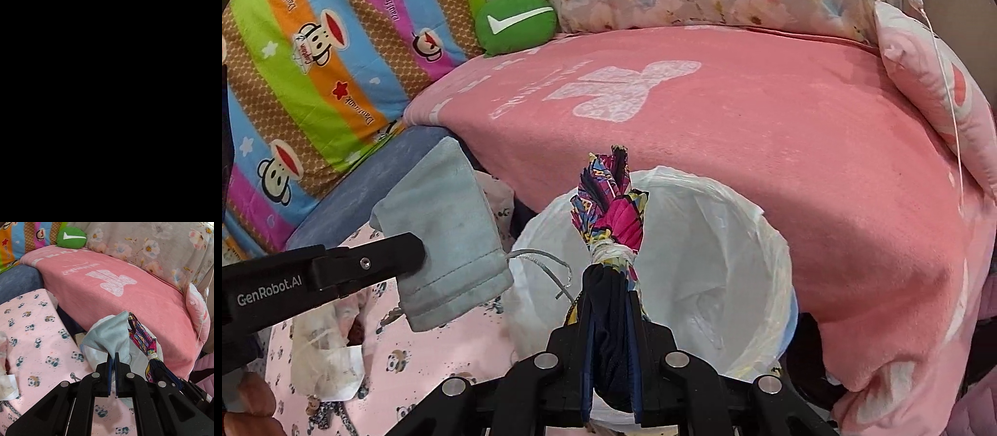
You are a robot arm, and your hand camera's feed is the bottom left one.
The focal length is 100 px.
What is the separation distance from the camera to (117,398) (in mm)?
210

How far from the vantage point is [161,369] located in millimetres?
152

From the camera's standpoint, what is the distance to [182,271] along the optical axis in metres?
0.596

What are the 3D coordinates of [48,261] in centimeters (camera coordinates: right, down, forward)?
(-39.3, -43.9, 47.6)

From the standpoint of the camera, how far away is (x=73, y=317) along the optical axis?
54.2 cm

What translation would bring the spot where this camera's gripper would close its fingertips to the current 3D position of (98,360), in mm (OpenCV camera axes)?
(-30, 42, 107)

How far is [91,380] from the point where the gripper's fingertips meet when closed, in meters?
0.060

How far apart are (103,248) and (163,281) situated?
2.355ft

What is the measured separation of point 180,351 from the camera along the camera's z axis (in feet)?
1.112

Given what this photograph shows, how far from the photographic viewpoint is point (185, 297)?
702 mm

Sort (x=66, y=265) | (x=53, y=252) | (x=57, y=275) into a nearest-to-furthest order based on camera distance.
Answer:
1. (x=57, y=275)
2. (x=66, y=265)
3. (x=53, y=252)

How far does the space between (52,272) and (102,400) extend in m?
0.616

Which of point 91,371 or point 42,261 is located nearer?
point 91,371

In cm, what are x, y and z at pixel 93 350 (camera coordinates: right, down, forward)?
(-3.4, 5.3, 24.6)

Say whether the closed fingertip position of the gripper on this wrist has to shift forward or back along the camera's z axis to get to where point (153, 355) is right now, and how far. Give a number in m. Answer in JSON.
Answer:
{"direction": "forward", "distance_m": 0.048}

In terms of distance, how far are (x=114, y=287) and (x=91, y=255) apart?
1.871 ft

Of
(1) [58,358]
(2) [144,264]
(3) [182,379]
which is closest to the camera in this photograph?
(3) [182,379]

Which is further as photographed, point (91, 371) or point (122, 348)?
point (91, 371)

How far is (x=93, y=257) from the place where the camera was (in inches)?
26.98

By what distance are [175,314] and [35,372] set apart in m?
0.643

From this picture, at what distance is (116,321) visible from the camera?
137 mm

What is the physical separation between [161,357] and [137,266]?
0.886 meters

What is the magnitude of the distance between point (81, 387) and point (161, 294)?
2.165 ft

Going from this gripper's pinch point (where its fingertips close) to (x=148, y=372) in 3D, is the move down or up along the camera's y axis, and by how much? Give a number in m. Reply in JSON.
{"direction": "down", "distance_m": 0.049}

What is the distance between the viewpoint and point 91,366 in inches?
9.55

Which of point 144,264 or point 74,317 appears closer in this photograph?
point 74,317

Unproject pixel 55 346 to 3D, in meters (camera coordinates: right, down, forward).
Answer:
(-0.141, 0.048, 0.250)
